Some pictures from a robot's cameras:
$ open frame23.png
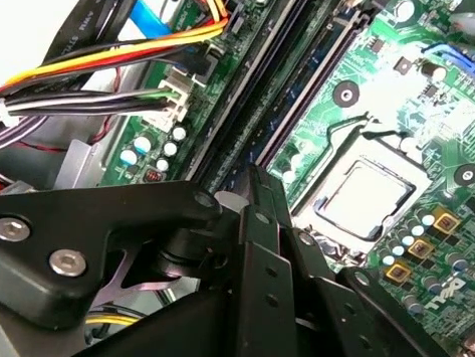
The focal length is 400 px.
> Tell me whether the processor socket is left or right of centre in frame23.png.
Right
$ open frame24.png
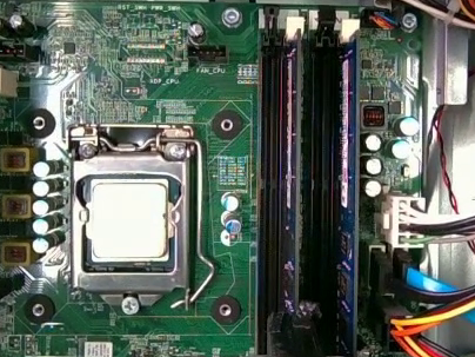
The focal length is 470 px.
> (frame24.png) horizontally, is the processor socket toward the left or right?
Left
